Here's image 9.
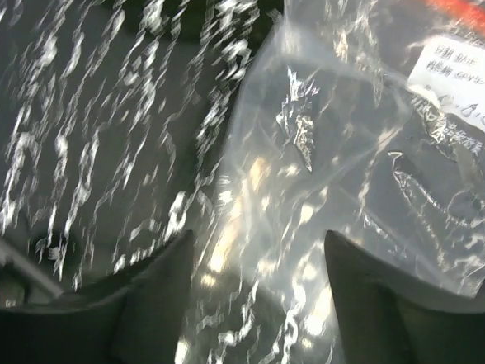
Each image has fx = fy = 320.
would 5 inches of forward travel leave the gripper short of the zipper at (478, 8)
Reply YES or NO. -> YES
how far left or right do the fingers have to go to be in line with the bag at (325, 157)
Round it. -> 3 inches to the right
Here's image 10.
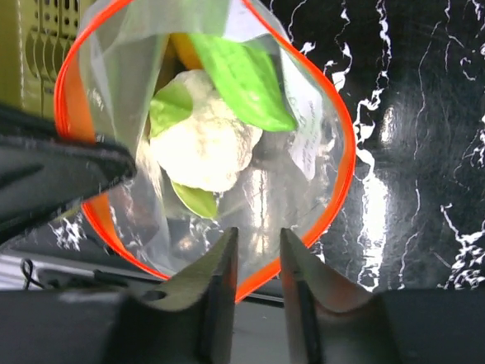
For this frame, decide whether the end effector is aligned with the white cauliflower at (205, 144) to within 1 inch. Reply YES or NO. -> NO
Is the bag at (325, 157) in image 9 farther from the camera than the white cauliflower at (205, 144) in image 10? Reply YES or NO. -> YES
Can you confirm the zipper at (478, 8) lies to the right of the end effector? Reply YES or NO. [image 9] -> YES
